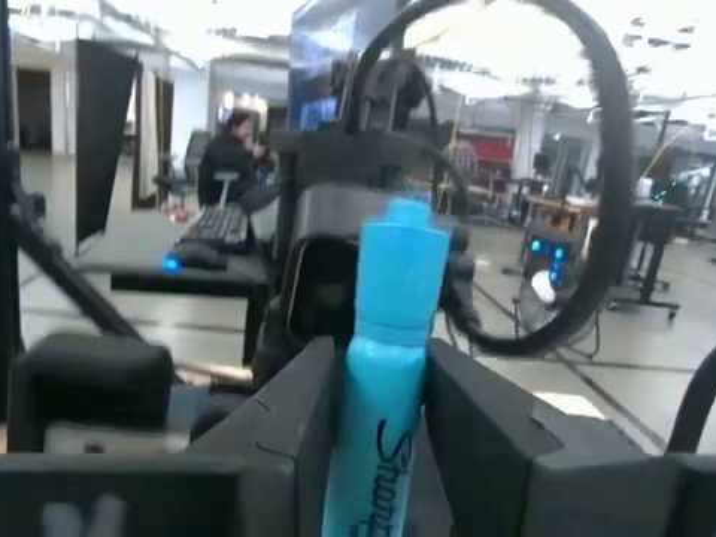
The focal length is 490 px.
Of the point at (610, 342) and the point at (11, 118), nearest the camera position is the point at (11, 118).
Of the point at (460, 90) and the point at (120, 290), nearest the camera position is the point at (120, 290).
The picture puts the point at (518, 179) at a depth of 4.9 m.
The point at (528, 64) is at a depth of 4.6 m.
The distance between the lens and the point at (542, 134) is 4.8 m.
